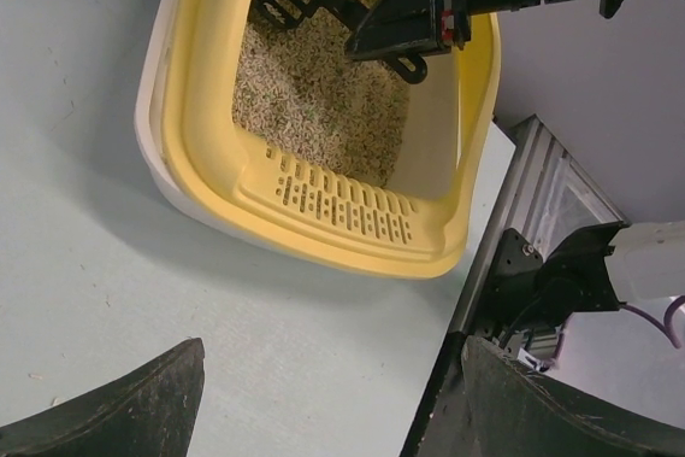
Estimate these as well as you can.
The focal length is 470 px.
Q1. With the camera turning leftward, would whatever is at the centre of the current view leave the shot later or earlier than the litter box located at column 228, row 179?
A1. Earlier.

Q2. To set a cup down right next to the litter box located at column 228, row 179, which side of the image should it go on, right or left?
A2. Left.

